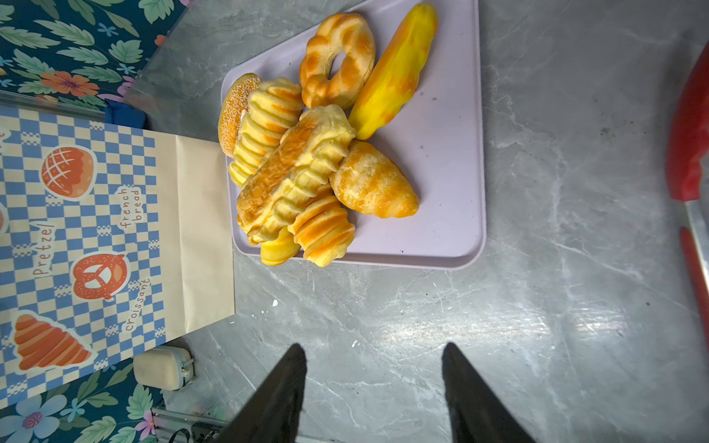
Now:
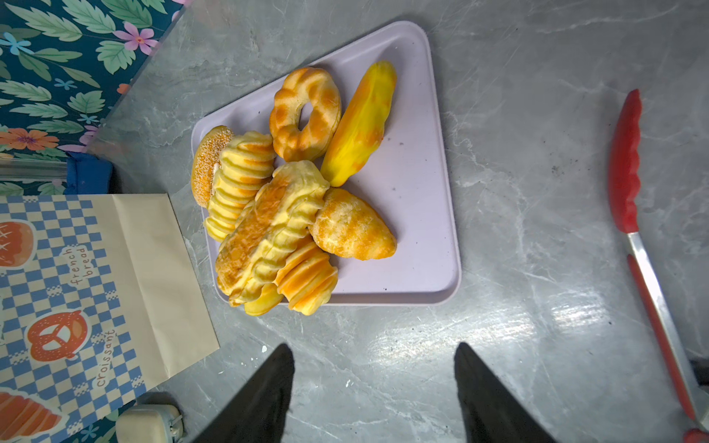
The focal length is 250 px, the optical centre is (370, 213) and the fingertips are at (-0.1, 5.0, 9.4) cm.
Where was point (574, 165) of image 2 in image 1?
[628, 128]
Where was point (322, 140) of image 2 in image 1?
[352, 88]
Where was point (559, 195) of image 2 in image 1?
[606, 160]
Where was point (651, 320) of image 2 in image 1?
[699, 305]
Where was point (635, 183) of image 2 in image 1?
[704, 141]
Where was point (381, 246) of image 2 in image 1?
[403, 203]
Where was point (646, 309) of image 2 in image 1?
[694, 291]
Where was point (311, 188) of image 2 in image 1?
[338, 132]
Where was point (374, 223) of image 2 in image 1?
[398, 178]
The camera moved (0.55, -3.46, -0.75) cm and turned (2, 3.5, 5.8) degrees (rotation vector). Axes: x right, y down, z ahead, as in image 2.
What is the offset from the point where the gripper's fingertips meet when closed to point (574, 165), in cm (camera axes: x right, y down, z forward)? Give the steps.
Match in image 1: (628, 128)
Lens distortion: small
Corrected for the turn = (628, 128) rotated by (-2, -3.5, -5.8) degrees = (587, 119)
Parallax in y = 119 − 165 = -46 px
Pixels from centre = 119 − 213 = -94 px
Depth = (focal length × move down − pixels from centre × move ahead) / parallax = (250 × (-3.46) − (-94) × (-0.75)) / (-46) = (-865 − 70.5) / (-46) = -935.5 / (-46) = 20.3 cm
Right of the camera ≈ 16.6 cm
Down from the camera ≈ -3.7 cm
From the fingertips = (right, down, depth) − fingertips = (16.6, -3.7, 20.3) − (-0.1, 5.0, 9.4) = (16.7, -8.7, 10.9) cm
Between the fingers? no
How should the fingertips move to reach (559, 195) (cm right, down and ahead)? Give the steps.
Match in image 1: (606, 160)
Lens distortion: small
Corrected for the turn = (606, 160) rotated by (-2, -3.5, -5.8) degrees = (571, 150)
Parallax in y = 150 − 195 = -45 px
Pixels from centre = 150 − 213 = -63 px
Depth = (focal length × move down − pixels from centre × move ahead) / parallax = (250 × (-3.46) − (-63) × (-0.75)) / (-45) = (-865 − 47.25) / (-45) = -912.25 / (-45) = 20.3 cm
Right of the camera = (x − centre x) × depth / focal length = (559 − 370) × 20.3 / 250 = 15.3 cm
Down from the camera = (y − centre y) × depth / focal length = (195 − 213) × 20.3 / 250 = -1.5 cm
From the fingertips = (right, down, depth) − fingertips = (15.3, -1.5, 20.3) − (-0.1, 5.0, 9.4) = (15.4, -6.5, 10.9) cm
Between the fingers? no
